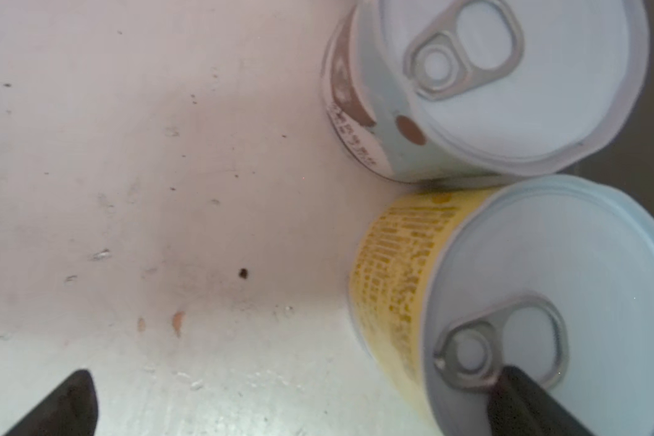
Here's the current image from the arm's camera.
Aligning the TCP with the pale blue can seen at <507, 22> requires a shift to the right.
Relative to the jaws and in their own frame, the yellow can seen at <565, 324> is 0.070m to the right, 0.008m up and 0.013m forward.
Along the tool axis, the pale blue can seen at <507, 22> sits beyond the tool tip by 0.048m.
In gripper coordinates, the vertical delta from the gripper's pointing axis to the pale blue can seen at <507, 22> is 0.069m up.
